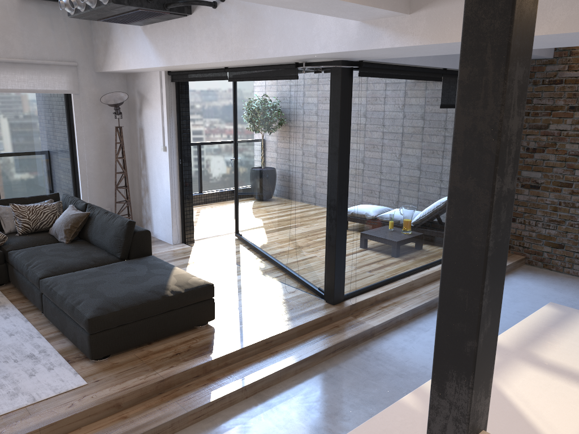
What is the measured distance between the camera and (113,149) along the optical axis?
646cm

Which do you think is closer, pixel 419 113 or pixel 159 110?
pixel 419 113

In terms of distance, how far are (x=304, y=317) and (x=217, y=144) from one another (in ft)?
17.6

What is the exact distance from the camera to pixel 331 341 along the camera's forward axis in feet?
13.0

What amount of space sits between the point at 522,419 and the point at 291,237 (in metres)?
3.54

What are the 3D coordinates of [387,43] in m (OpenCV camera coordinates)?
(0.58, -1.08, 2.99)

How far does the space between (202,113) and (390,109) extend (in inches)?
1584

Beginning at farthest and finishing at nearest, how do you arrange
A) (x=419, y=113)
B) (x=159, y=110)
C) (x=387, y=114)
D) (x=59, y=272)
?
(x=159, y=110), (x=419, y=113), (x=387, y=114), (x=59, y=272)

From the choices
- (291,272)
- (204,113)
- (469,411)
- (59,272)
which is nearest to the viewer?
(469,411)

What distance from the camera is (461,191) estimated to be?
103 cm

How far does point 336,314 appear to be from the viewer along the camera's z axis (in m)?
4.29

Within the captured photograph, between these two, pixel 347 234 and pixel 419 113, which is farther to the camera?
pixel 419 113

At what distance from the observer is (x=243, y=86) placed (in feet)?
19.4

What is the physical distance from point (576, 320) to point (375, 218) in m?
2.31

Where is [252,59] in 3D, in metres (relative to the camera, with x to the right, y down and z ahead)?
(-0.29, -1.29, 3.91)

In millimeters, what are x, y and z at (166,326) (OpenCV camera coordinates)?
(-906, 753, 3692)

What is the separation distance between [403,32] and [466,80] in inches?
82.9

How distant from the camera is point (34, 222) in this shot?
513cm

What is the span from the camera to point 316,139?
4.43m

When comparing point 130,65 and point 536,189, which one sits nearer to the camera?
point 130,65

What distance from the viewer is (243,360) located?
3.65 meters

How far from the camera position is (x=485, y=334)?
1.07 m

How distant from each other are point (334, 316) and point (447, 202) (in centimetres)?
333
